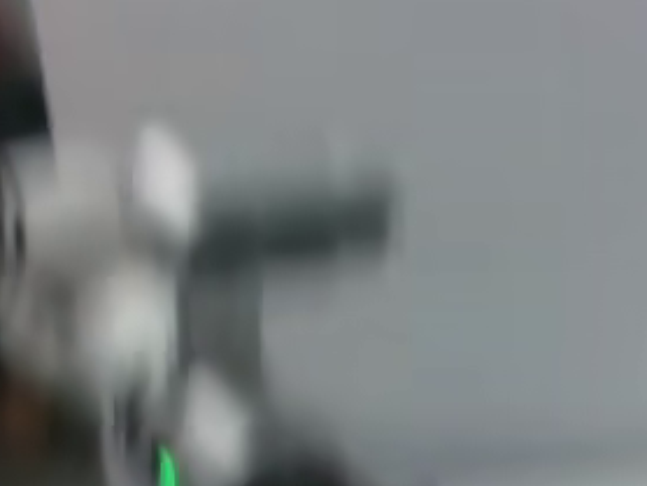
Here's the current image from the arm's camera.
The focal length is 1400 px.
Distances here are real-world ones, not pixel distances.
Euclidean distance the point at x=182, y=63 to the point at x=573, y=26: 21.9 centimetres.
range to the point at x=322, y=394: 88.3 centimetres.
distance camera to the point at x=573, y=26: 76.8 centimetres.
